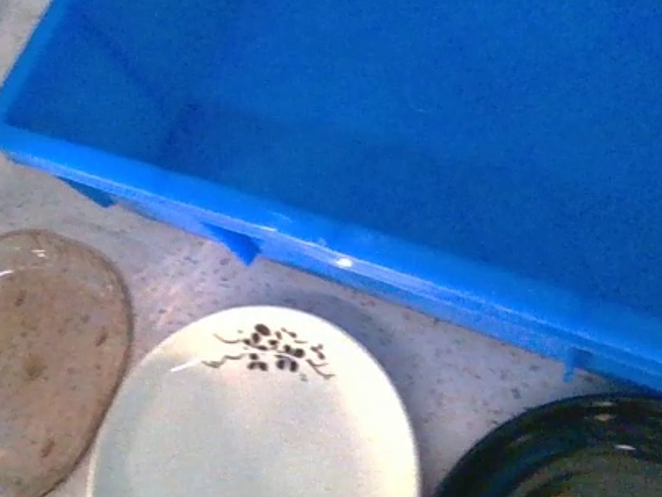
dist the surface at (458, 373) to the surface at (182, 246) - 158 millimetres.
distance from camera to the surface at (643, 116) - 286 millimetres.
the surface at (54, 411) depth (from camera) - 318 millimetres.
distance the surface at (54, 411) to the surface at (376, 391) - 173 millimetres.
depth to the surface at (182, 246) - 337 millimetres.
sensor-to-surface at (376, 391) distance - 263 millimetres.
